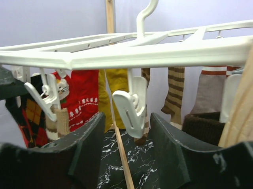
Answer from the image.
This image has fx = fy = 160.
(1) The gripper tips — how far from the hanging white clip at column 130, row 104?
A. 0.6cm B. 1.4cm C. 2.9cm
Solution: C.
